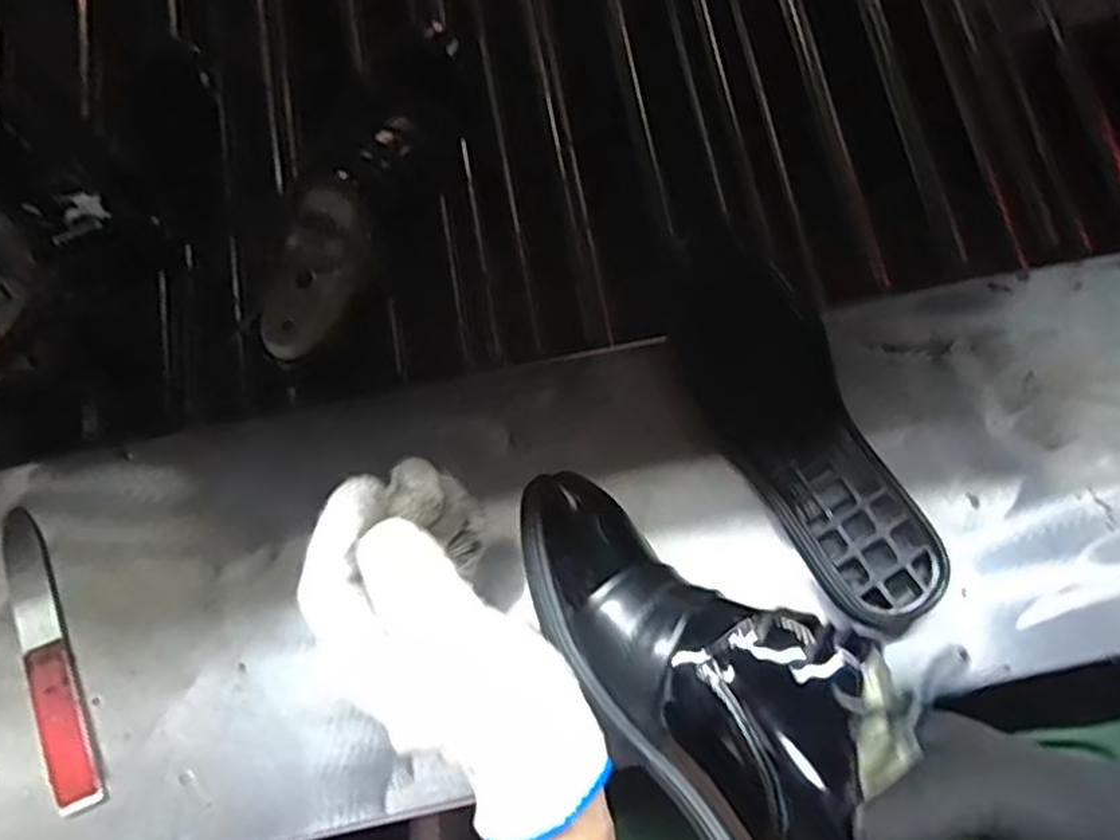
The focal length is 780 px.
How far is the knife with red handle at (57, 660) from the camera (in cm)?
41.9
